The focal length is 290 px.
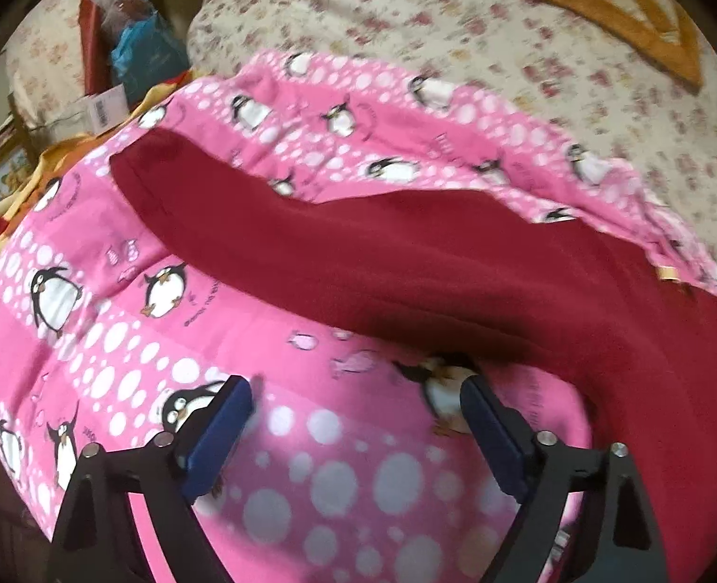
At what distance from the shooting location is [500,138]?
0.835 ft

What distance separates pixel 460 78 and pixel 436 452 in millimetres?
379

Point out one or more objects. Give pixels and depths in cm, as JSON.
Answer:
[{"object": "dark red garment", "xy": [451, 266], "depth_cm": 14.9}]

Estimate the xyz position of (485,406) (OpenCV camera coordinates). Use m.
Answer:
(0.044, 0.040, 0.088)

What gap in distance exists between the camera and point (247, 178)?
0.226m

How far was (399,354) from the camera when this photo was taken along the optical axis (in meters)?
0.134

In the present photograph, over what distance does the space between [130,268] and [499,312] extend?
9.78 inches

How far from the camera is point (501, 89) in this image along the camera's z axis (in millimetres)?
254

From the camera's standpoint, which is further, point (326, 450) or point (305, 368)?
point (305, 368)

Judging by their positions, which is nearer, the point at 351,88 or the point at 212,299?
the point at 212,299

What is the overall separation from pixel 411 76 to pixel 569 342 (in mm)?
314

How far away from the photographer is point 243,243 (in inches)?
6.95

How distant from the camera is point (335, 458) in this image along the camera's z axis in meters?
0.099

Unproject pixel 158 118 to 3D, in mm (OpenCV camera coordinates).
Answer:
(-212, -187, 215)

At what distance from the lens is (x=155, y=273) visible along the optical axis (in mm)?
179

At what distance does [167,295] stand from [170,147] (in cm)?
14.8

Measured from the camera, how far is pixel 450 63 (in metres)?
0.270

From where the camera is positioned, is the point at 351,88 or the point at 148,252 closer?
the point at 148,252
